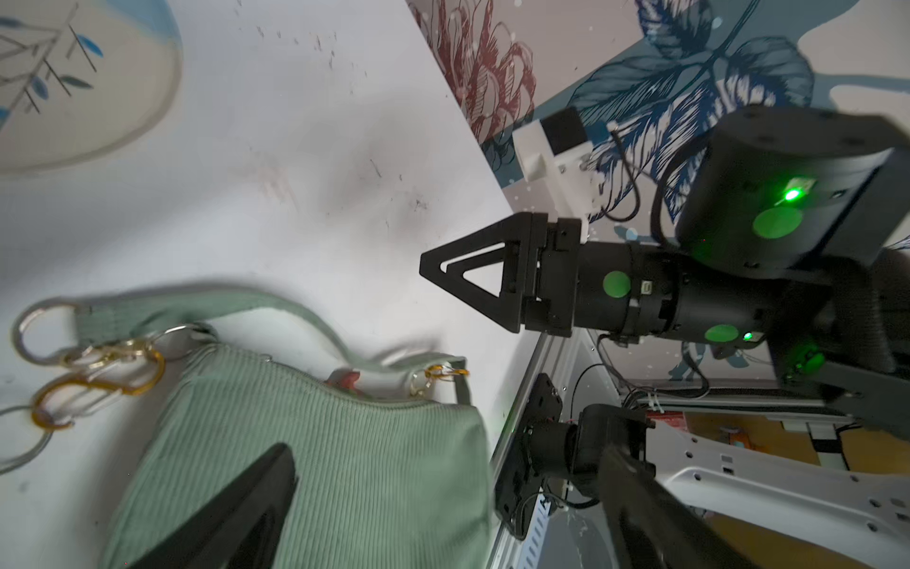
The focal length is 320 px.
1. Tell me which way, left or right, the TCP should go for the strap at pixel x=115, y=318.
left
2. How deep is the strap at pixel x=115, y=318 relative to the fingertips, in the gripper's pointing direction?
0.097 m
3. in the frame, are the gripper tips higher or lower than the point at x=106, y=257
lower
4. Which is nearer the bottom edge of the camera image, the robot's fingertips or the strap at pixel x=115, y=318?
the robot's fingertips
